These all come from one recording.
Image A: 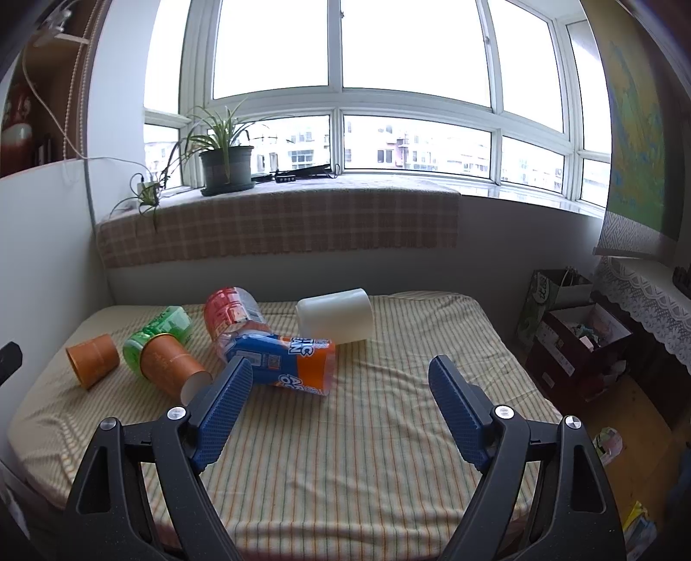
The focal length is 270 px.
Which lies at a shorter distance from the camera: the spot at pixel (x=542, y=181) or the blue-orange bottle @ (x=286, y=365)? The blue-orange bottle @ (x=286, y=365).
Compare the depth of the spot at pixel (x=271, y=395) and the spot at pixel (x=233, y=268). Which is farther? The spot at pixel (x=233, y=268).
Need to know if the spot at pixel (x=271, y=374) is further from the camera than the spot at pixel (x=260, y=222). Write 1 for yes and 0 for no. 0
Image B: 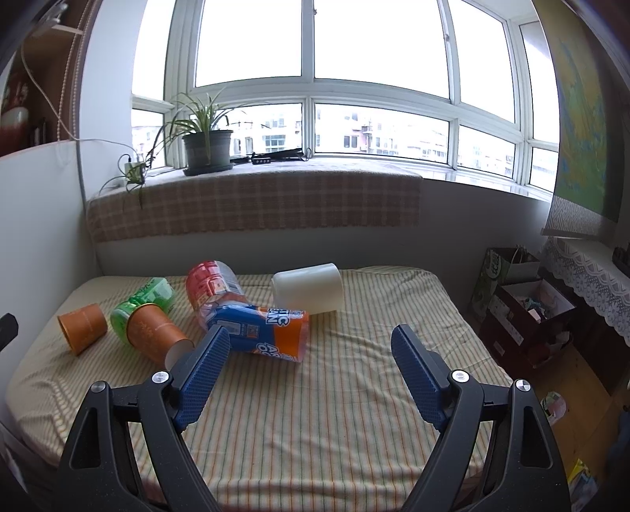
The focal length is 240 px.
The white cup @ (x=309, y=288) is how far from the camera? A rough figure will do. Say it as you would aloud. Thirty-three centimetres.
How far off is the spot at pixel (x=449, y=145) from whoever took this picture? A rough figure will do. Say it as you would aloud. One hundred eighteen centimetres.
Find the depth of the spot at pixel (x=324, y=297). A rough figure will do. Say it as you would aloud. Thirty-three centimetres.
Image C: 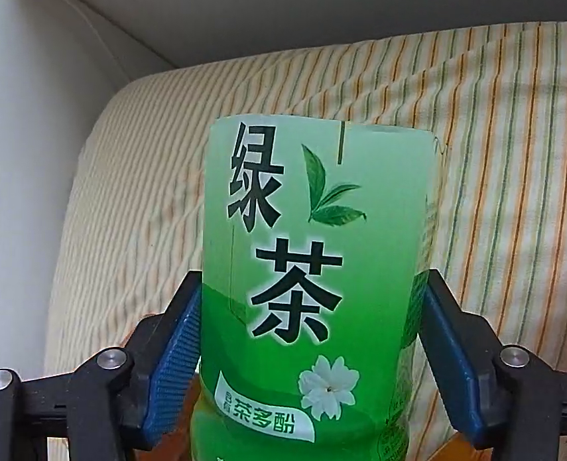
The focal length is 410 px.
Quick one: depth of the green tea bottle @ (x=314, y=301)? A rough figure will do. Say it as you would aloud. Eight centimetres.
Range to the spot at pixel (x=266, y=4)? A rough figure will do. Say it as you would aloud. Thirty-three centimetres.
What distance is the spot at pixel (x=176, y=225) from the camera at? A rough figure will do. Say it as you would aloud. Twenty-six centimetres.
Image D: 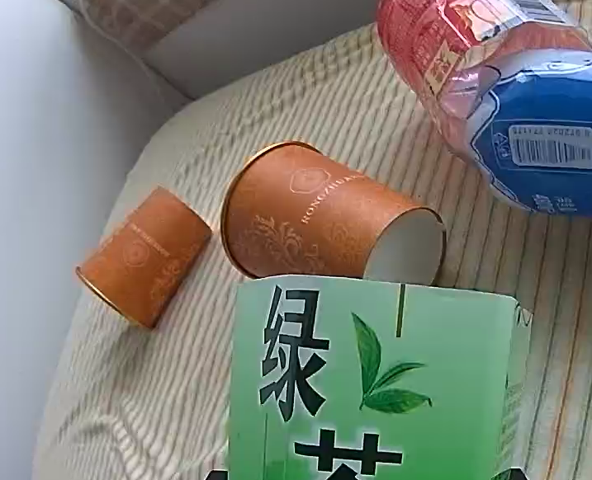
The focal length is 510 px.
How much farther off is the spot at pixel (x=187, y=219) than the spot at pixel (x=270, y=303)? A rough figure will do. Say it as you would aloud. Twenty-five centimetres.
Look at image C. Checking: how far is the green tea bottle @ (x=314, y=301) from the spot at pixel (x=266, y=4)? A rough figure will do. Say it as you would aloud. Thirty-four centimetres.
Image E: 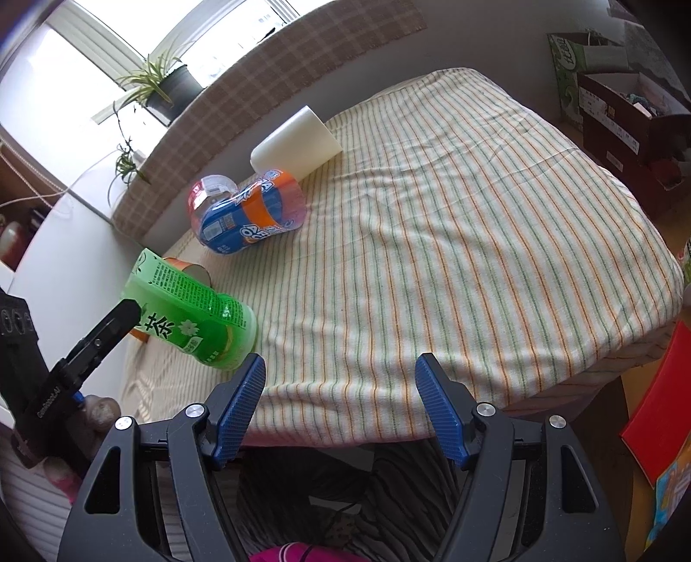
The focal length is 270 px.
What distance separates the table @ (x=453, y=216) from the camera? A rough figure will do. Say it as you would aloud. Seventeen centimetres.
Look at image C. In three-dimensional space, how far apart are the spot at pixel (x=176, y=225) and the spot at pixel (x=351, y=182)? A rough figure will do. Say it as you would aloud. Twenty centimetres.
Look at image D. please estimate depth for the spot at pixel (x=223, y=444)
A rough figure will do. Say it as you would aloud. Twenty-five centimetres.
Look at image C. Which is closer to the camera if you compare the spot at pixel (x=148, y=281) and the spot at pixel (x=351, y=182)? The spot at pixel (x=351, y=182).
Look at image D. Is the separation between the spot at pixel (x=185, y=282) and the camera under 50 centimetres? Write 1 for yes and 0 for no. 1
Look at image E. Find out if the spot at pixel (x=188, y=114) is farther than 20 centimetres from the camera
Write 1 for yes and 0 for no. 1
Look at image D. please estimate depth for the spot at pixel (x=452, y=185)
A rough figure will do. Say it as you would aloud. Twenty-four centimetres.
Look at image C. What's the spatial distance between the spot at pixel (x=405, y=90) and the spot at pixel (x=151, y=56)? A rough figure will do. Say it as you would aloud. Thirty-nine centimetres.
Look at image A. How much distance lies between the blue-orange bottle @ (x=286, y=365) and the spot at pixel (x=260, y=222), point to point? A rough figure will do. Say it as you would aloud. Thirty-five centimetres.
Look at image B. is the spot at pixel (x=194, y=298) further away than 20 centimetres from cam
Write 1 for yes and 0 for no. 1
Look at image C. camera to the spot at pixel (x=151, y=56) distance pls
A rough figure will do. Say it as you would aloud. Forty-seven centimetres.
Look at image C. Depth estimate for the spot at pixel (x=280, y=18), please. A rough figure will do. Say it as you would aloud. Thirty-five centimetres.
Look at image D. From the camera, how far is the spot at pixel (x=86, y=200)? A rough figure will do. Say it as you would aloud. Sixty centimetres.
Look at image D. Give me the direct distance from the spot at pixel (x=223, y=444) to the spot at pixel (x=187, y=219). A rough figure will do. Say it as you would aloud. Fifteen centimetres.
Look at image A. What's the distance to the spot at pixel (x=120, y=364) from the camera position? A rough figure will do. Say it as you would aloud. Thirty centimetres.
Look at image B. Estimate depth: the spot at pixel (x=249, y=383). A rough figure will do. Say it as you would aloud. Twenty-five centimetres.
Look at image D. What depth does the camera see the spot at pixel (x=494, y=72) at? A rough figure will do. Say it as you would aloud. Seventeen centimetres.
